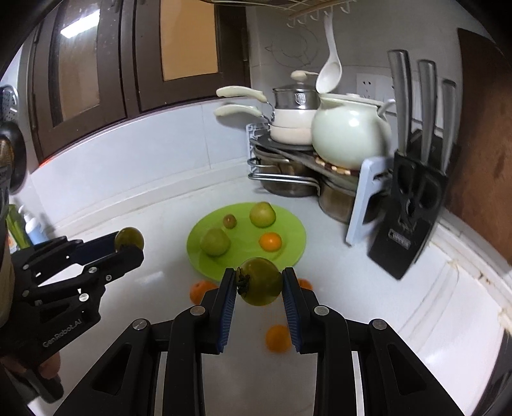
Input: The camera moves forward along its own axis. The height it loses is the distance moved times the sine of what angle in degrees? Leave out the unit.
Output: 33
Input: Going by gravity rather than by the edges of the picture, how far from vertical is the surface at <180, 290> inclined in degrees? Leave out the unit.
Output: 90
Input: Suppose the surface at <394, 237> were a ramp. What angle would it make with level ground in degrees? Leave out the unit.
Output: 81
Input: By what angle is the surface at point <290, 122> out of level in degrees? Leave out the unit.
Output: 73
